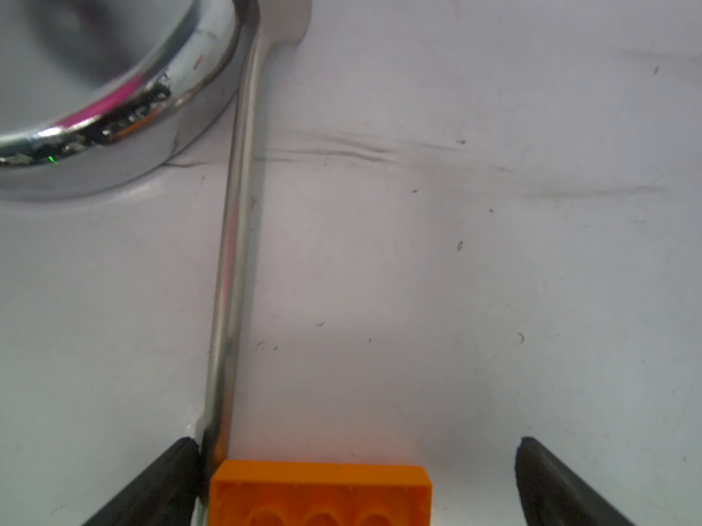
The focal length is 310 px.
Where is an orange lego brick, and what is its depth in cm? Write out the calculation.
Pixel: (277, 506)
Opposite edges: (209, 505), (430, 505)
Span in the image = 430 − 209 = 221 px
Physical span ≈ 6.2 cm
Depth = focal length × physical span ÷ span in the image = 310 × 6.2 ÷ 221 = 8.7 cm
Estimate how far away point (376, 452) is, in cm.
10.3
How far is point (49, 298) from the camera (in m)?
0.096
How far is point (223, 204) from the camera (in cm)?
10.1
